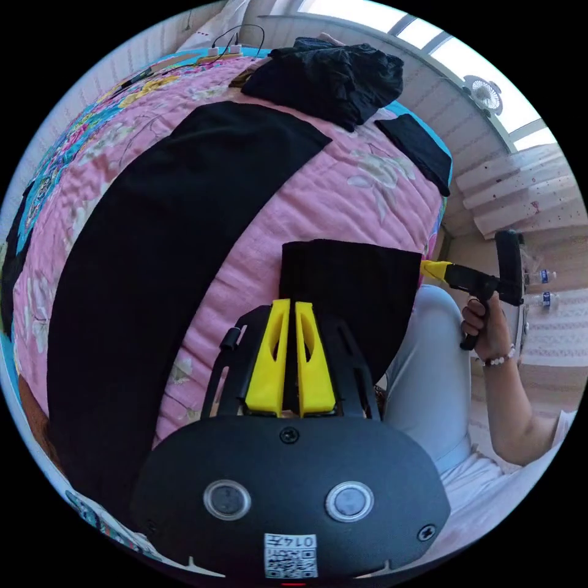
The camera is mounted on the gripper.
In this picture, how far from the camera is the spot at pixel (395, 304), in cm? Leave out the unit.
22.1
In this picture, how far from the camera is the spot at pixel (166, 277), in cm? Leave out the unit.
16.3
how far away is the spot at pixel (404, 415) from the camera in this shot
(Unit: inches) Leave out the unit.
9.3
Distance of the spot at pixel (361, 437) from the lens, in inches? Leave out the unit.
1.7
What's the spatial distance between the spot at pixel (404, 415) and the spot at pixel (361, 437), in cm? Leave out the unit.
30.9
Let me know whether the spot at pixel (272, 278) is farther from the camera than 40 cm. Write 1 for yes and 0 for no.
0
